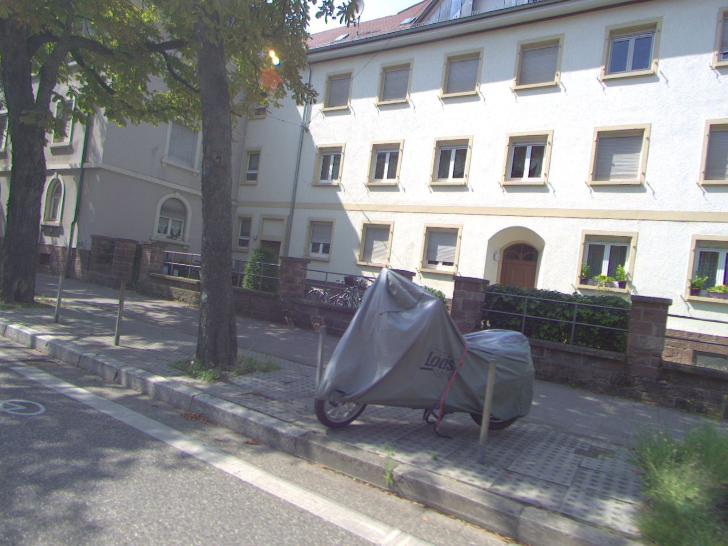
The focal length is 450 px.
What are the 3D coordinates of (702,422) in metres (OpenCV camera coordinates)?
(4.62, 1.96, 5.79)

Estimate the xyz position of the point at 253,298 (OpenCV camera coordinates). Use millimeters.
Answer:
(-2838, 629, 11761)

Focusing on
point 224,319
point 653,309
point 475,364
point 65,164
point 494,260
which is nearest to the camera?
point 475,364

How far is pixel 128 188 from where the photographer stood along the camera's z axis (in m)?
17.5

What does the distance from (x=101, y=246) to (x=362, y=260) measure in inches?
363

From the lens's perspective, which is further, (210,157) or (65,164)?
(65,164)

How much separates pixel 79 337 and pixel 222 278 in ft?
9.82

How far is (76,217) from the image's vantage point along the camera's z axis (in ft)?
56.6

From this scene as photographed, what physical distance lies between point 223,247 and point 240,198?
16.2 metres

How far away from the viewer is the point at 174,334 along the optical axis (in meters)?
8.31

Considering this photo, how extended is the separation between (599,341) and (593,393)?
1202 mm

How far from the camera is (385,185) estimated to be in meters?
17.0

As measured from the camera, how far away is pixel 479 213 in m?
14.8

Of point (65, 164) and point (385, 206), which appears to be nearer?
point (385, 206)

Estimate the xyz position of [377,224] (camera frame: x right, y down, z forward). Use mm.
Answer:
(541, -1769, 17204)

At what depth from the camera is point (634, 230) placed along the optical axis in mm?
12189

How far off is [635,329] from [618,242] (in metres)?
6.60

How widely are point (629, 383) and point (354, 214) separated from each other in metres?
12.4

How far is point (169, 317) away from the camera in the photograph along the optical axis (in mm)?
10265

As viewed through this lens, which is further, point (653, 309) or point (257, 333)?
point (257, 333)

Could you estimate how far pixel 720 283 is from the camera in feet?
36.6

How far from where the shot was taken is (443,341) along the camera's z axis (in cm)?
415

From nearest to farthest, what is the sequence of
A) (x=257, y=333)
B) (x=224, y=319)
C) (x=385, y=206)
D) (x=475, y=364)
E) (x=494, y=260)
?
(x=475, y=364) → (x=224, y=319) → (x=257, y=333) → (x=494, y=260) → (x=385, y=206)
